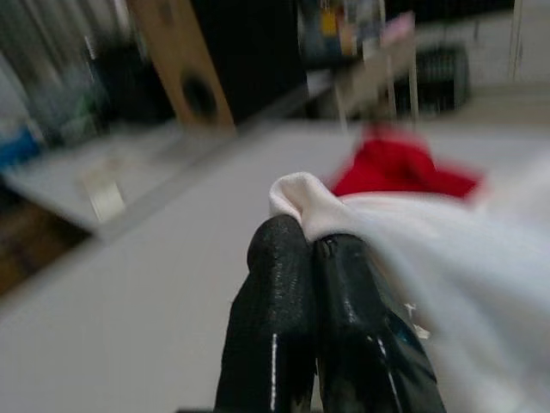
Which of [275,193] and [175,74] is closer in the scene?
[275,193]

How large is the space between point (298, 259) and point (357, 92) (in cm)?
103.3

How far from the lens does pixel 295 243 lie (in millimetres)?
75

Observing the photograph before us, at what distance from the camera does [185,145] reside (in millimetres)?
841

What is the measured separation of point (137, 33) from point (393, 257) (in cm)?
101.2

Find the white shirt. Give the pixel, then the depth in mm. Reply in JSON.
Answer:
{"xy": [301, 194], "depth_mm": 96}

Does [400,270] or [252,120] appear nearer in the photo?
[400,270]

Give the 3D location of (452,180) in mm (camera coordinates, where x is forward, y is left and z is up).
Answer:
(357, -181, 27)

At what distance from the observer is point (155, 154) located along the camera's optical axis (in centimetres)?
84.9

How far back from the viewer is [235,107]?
30.66 inches

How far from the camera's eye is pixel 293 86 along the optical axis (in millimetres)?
865

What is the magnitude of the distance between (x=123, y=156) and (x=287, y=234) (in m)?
0.928

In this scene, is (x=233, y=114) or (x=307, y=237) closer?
(x=307, y=237)

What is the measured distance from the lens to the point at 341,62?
0.926m

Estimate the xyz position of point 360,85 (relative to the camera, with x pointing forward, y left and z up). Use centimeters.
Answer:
(101.9, -24.7, 35.3)

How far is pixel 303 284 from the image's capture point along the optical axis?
6.6cm

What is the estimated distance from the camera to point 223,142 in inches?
31.47
